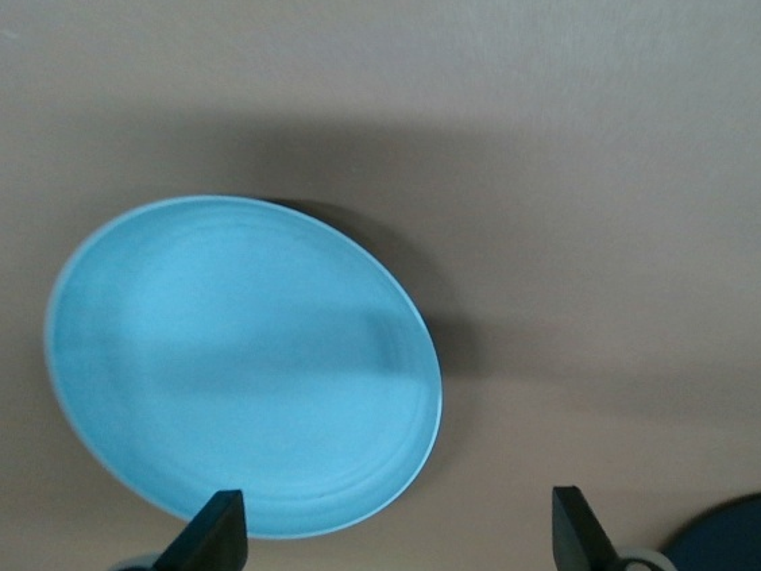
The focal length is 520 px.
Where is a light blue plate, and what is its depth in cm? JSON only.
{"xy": [232, 348], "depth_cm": 28.3}
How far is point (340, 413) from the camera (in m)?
0.296
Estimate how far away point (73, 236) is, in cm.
26.5
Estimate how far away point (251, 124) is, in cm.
23.8
